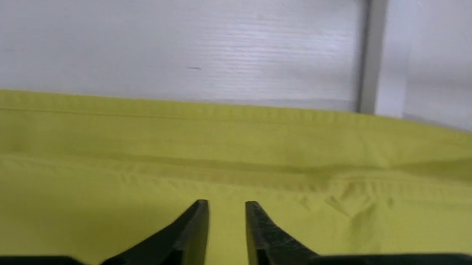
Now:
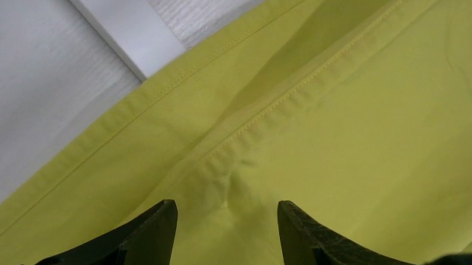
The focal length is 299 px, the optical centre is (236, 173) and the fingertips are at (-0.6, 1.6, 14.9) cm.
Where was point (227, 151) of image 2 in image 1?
[388, 187]
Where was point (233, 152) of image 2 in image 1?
[391, 190]
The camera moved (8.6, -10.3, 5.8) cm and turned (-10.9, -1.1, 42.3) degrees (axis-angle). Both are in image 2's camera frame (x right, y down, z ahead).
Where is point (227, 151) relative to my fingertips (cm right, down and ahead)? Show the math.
Match in image 1: (388, 187)
Lens distortion: small
With the camera's turn undone = (388, 187) rotated by (10.9, 1.1, -42.3) degrees = (349, 20)
Shift in y = 20 - 151 = -131 px
Pixels from centre = 20 - 173 = -153 px
Depth = (focal length * move down - pixels from centre * move ahead) / shift = (299 * (-10.3) - (-153) * 5.8) / (-131) = (-3079.7 - (-887.4)) / (-131) = -2192.3 / (-131) = 16.7 cm
Right of the camera = (x - centre x) * depth / focal length = (227 - 236) * 16.7 / 299 = -0.5 cm
Down from the camera = (y - centre y) * depth / focal length = (151 - 173) * 16.7 / 299 = -1.2 cm
Offset = (right, down, depth) - fingertips = (-0.5, -1.2, 16.7) - (-0.6, 1.6, 14.9) = (0.1, -2.8, 1.8) cm
Would the fingertips close on that exact spot? no
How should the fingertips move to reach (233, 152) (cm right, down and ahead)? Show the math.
Match in image 1: (391, 190)
Lens distortion: small
With the camera's turn undone = (391, 190) rotated by (10.9, 1.1, -42.3) degrees = (353, 20)
Shift in y = 20 - 152 = -132 px
Pixels from centre = 20 - 173 = -153 px
Depth = (focal length * move down - pixels from centre * move ahead) / shift = (299 * (-10.3) - (-153) * 5.8) / (-132) = (-3079.7 - (-887.4)) / (-132) = -2192.3 / (-132) = 16.6 cm
Right of the camera = (x - centre x) * depth / focal length = (233 - 236) * 16.6 / 299 = -0.2 cm
Down from the camera = (y - centre y) * depth / focal length = (152 - 173) * 16.6 / 299 = -1.2 cm
Offset = (right, down, depth) - fingertips = (-0.2, -1.2, 16.6) - (-0.6, 1.6, 14.9) = (0.4, -2.8, 1.7) cm
Would the fingertips close on that exact spot? no
